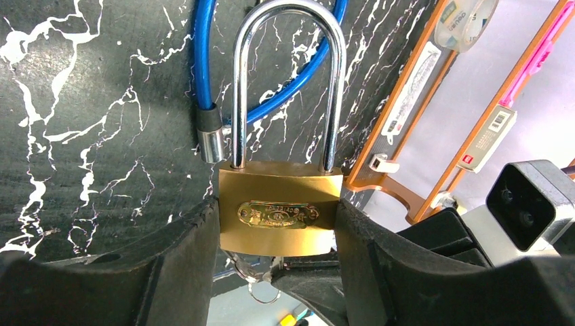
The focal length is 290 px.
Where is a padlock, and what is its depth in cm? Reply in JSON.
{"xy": [278, 195], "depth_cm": 13.1}
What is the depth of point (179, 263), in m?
0.08
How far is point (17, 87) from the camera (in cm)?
18.4
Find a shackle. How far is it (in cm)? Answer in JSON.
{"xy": [266, 13], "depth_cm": 10.9}
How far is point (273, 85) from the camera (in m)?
0.33
